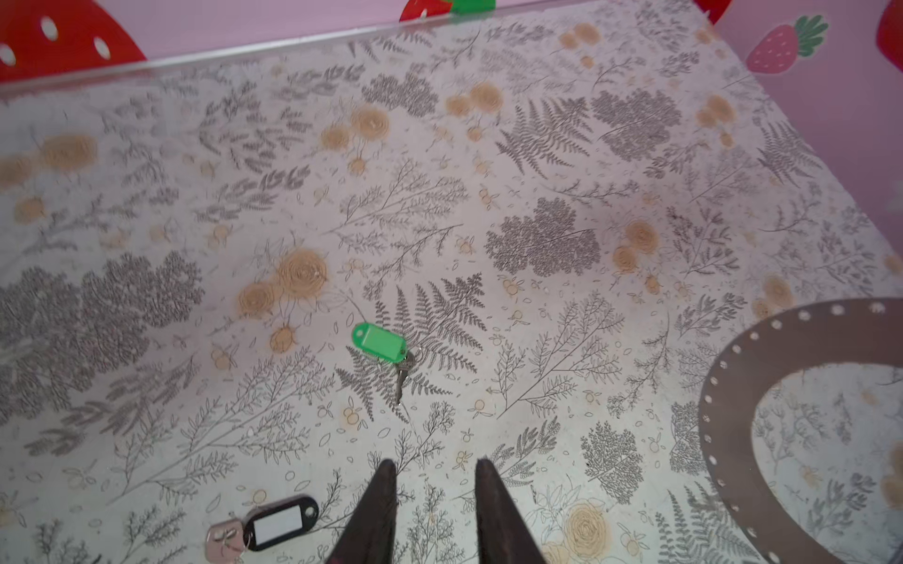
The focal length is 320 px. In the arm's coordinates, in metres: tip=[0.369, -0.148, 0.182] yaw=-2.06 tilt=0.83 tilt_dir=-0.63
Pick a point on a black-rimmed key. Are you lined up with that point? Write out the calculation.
Black-rimmed key: at (281, 522)
Where the gripper would land if it went straight down: (401, 444)
Offset right in the image ~ -0.083 m
Offset up in the image ~ -0.046 m
Image right, in the arm's axes = (cos(yaw), sin(yaw)) = (cos(-2.06), sin(-2.06)) = (-0.470, -0.883)
Image up, in the arm's axes = (-sin(yaw), cos(yaw)) = (0.883, -0.470)
Move = offset right * image right + offset up * image up = -0.083 * (-0.470, -0.883) + (-0.046) * (0.883, -0.470) = (-0.002, 0.095) m
Goal = tip + move = (0.369, -0.148) + (-0.002, 0.095) = (0.367, -0.053) m
Distance to move = sqrt((-0.002)**2 + 0.095**2) = 0.095 m
Lined up (within 0.02 m)? 0.095 >= 0.02, so no
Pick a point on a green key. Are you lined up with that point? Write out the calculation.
Green key: at (378, 341)
Where the gripper would land if it went straight down: (401, 444)
Offset right in the image ~ -0.023 m
Offset up in the image ~ 0.076 m
Image right, in the arm's axes = (cos(yaw), sin(yaw)) = (cos(-2.06), sin(-2.06)) = (-0.470, -0.883)
Image up, in the arm's axes = (-sin(yaw), cos(yaw)) = (0.883, -0.470)
Move = offset right * image right + offset up * image up = -0.023 * (-0.470, -0.883) + 0.076 * (0.883, -0.470) = (0.078, -0.015) m
Goal = tip + move = (0.369, -0.148) + (0.078, -0.015) = (0.447, -0.163) m
Distance to move = sqrt(0.078**2 + (-0.015)**2) = 0.079 m
Lined up (within 0.02 m)? 0.079 >= 0.02, so no
